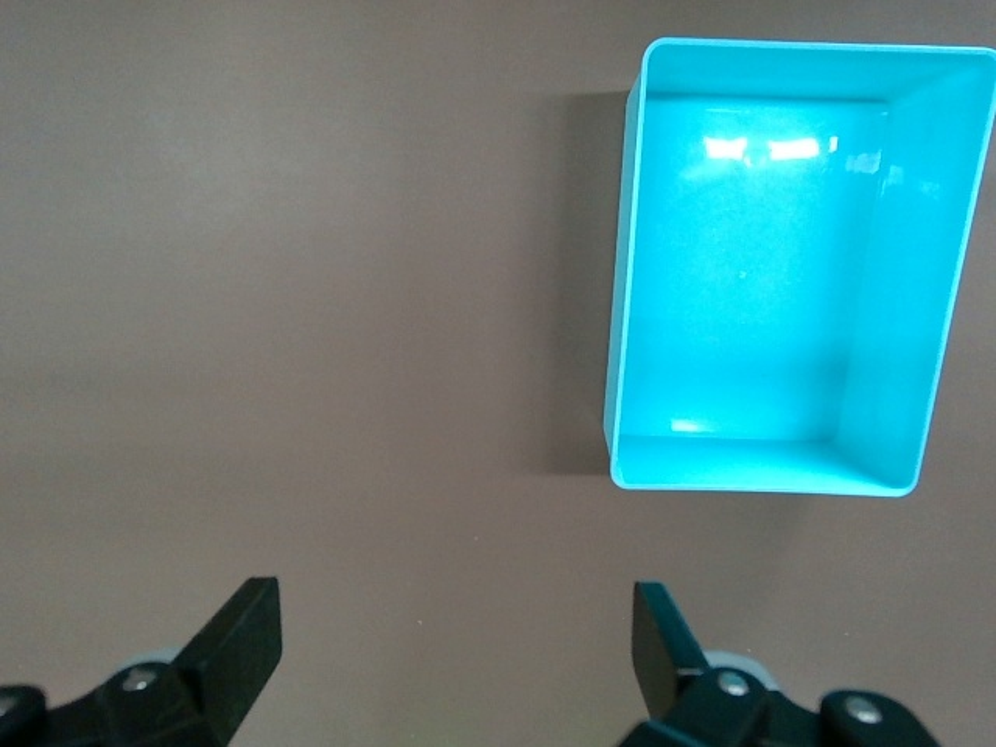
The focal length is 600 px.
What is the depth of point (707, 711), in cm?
9.7
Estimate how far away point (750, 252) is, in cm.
52.3
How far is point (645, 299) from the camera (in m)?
0.534
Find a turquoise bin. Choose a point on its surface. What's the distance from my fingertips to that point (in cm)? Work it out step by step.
Where the fingertips would meet: at (462, 595), depth ≈ 16.4 cm
Turquoise bin: at (936, 280), depth ≈ 44.4 cm
Forward = object depth - fingertip depth = 44.4 - 16.4 = 28.0 cm
Right of the fingertips ≈ 33.4 cm
Down from the fingertips ≈ -13.1 cm
Total distance = √(forward² + right² + down²) = √(28.0² + 33.4² + (-13.1)²) = 45.5 cm
